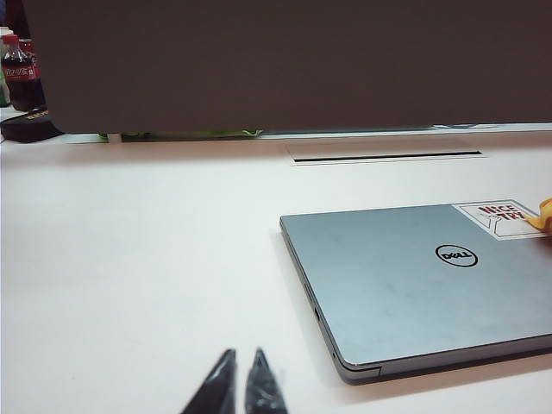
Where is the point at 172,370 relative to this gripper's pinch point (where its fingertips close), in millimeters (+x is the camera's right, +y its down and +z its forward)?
(-73, 82, 195)

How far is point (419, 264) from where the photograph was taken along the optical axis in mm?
388

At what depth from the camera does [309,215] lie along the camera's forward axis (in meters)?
0.472

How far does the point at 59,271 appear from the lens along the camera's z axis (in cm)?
39.1

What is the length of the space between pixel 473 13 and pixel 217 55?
0.491 m

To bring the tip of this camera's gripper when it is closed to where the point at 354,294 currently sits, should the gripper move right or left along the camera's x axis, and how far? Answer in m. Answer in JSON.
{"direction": "right", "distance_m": 0.072}

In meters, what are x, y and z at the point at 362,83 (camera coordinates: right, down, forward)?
(0.156, -0.247, 0.775)

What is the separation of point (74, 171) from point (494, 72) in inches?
32.43

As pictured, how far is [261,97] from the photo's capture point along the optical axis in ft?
2.461

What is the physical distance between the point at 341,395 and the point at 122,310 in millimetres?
200

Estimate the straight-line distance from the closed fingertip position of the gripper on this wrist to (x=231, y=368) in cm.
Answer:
21.5

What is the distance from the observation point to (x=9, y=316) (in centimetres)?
33.3

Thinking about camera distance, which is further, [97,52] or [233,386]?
[97,52]

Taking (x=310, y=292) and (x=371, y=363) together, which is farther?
(x=310, y=292)

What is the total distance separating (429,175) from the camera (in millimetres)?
655

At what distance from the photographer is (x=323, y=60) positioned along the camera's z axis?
0.738 m

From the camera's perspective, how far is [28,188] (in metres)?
0.556

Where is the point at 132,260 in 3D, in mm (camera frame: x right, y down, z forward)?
(-158, 55, 410)

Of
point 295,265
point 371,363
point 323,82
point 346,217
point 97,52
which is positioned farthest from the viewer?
point 323,82

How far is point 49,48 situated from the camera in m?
0.647

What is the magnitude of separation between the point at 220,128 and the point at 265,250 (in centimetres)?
40.3

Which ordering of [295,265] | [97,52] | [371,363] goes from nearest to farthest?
[371,363]
[295,265]
[97,52]

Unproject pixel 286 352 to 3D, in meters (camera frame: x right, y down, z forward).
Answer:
(0.003, 0.113, 0.308)

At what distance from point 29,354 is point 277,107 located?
1.932ft

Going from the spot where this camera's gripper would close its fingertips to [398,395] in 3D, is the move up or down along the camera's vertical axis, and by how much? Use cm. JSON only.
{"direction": "down", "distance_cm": 9.4}

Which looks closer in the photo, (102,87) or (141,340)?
(141,340)

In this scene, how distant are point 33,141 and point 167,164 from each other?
290 millimetres
